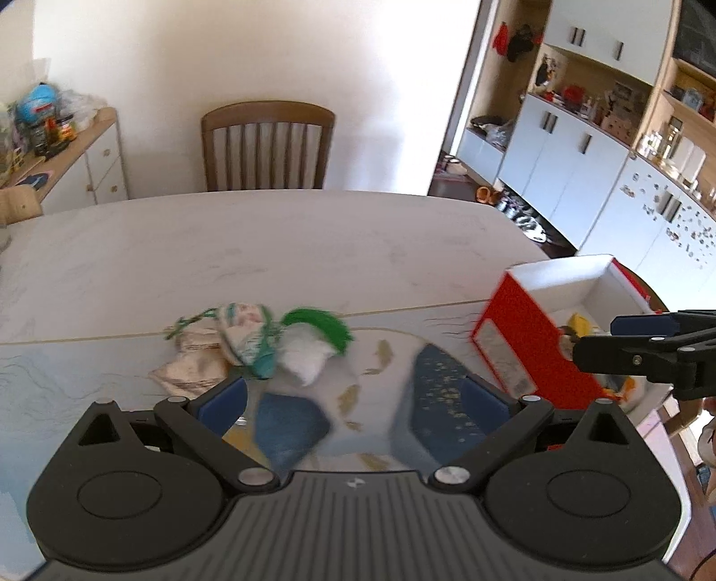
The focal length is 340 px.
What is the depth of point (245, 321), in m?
0.274
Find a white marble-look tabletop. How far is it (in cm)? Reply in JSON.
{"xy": [269, 250], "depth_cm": 44.2}
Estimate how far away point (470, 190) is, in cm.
261.1
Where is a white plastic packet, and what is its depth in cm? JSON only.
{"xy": [304, 358], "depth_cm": 30.5}
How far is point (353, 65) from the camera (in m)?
0.967
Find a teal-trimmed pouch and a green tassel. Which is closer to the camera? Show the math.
Teal-trimmed pouch: at (246, 335), depth ≈ 26.9 cm
Green tassel: at (322, 326), depth ≈ 32.7 cm
Depths: 26.9 < 32.7
Closer to the camera: teal-trimmed pouch
